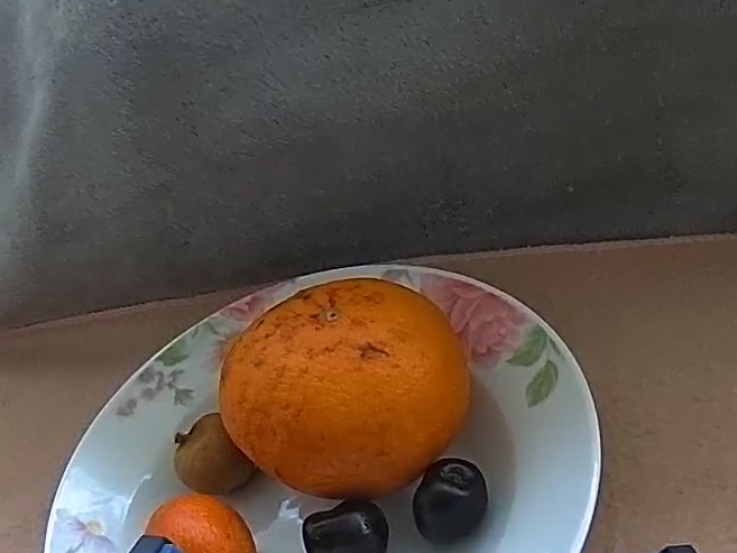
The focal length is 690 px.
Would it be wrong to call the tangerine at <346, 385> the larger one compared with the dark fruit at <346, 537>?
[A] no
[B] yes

A

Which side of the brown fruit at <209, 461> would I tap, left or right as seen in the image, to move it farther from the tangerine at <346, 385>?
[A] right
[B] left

A

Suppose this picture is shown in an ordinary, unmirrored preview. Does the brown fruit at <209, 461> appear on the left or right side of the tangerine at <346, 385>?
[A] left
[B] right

A

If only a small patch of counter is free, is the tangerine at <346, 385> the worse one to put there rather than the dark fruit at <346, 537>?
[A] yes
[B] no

A

